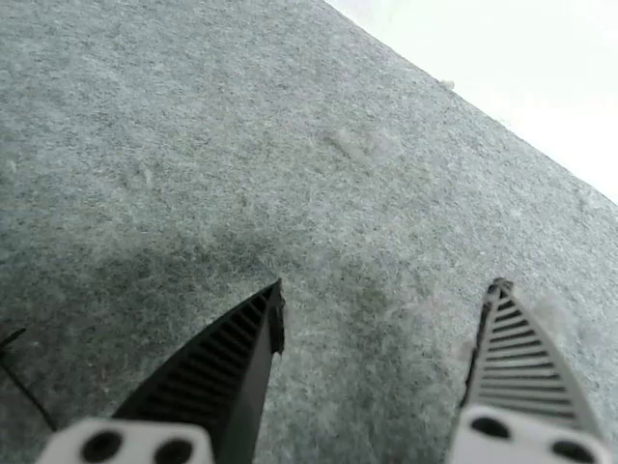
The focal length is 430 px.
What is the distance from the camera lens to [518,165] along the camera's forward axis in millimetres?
377

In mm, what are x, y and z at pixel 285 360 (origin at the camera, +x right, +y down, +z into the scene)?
(-10, 55, 189)

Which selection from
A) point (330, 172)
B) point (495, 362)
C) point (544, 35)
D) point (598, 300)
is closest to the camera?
point (495, 362)

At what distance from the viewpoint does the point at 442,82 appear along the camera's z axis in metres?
0.407

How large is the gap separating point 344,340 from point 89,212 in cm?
12.9

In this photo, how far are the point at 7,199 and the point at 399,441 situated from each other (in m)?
0.194

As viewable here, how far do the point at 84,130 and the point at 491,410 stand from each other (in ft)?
0.709

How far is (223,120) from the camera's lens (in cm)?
26.1

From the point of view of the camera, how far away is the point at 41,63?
0.230 meters

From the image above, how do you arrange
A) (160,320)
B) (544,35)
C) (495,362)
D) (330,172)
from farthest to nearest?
(544,35)
(330,172)
(160,320)
(495,362)

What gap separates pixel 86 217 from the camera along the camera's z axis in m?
0.190

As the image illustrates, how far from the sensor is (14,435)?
0.452 ft

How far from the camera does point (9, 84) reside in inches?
8.44

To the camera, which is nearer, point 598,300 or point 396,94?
point 598,300

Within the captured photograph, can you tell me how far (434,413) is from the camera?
0.667 feet

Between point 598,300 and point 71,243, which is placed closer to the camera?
point 71,243

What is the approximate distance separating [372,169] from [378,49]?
0.529 feet

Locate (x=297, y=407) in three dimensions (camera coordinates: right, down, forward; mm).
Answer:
(-5, 72, 179)

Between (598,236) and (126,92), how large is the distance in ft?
1.221

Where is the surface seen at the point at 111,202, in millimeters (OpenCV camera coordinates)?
(-90, -14, 199)

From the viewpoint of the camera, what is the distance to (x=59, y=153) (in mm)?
203

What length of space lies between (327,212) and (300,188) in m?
0.021

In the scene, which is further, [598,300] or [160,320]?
[598,300]
